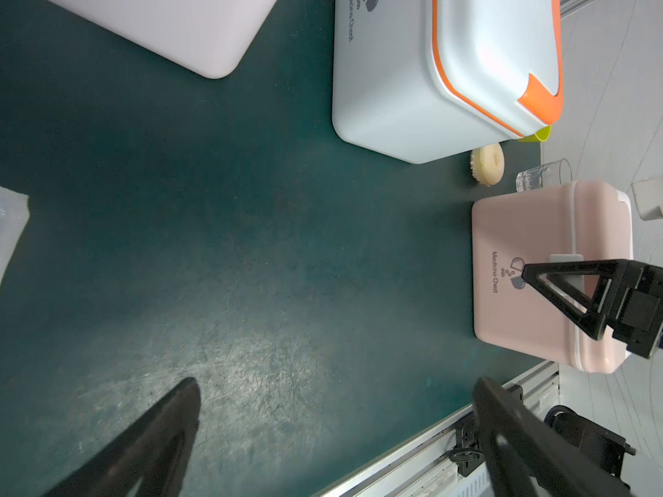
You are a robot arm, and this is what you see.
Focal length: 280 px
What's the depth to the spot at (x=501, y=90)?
18.8 cm.
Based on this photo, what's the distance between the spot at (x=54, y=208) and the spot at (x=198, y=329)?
11.2 cm.
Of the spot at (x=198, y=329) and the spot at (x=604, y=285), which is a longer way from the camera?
The spot at (x=604, y=285).
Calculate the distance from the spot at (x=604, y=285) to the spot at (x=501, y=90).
19.3 cm.
